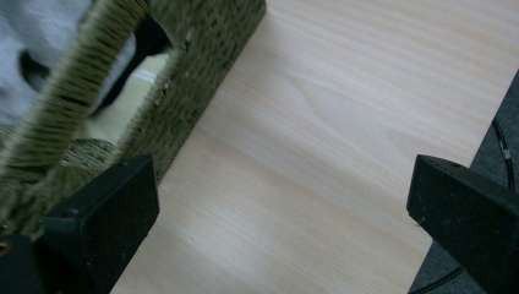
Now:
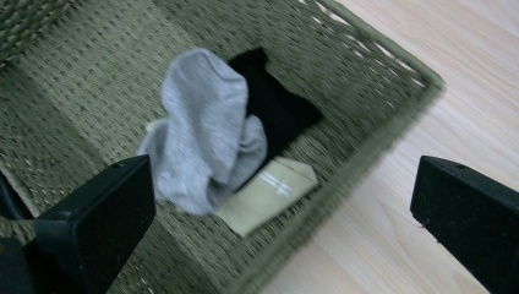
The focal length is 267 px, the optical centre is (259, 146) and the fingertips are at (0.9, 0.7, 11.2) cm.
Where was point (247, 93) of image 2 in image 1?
out of view
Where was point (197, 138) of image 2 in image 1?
[11, 24]
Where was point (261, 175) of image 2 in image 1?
[134, 74]
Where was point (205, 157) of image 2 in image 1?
[23, 40]
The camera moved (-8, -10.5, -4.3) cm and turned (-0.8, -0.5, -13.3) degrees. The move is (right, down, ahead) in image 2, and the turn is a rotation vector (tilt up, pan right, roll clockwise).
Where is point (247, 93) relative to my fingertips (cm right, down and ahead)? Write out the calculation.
In image 1: out of view, so can't triangulate
Depth by eye ~ 25.2 cm
Right of the camera = (x - centre x) * depth / focal length = (247 - 259) * 25.2 / 267 = -1.1 cm
Down from the camera = (y - centre y) * depth / focal length = (93 - 146) * 25.2 / 267 = -5.0 cm
Offset = (right, down, depth) - fingertips = (-1.1, -5.0, 25.2) - (0.9, 0.7, 11.2) = (-2.0, -5.7, 14.0) cm
Would closing now pinch that exact spot? no
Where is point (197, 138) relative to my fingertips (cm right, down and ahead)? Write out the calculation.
In image 1: (11, 24)
Lens distortion: small
With the camera's turn undone = (11, 24) rotated by (0.8, 0.5, 13.3) degrees = (48, -33)
Disparity in y = -33 - 138 = -171 px
Pixels from centre = -33 - 146 = -179 px
Depth = (focal length * move down - pixels from centre * move ahead) / disparity = (267 * (-10.5) - (-179) * (-4.3)) / (-171) = (-2803.5 - 769.7) / (-171) = -3573.2 / (-171) = 20.9 cm
Right of the camera = (x - centre x) * depth / focal length = (197 - 259) * 20.9 / 267 = -4.9 cm
Down from the camera = (y - centre y) * depth / focal length = (138 - 146) * 20.9 / 267 = -0.6 cm
Offset = (right, down, depth) - fingertips = (-4.9, -0.6, 20.9) - (0.9, 0.7, 11.2) = (-5.8, -1.3, 9.7) cm
Would closing now pinch that exact spot? no
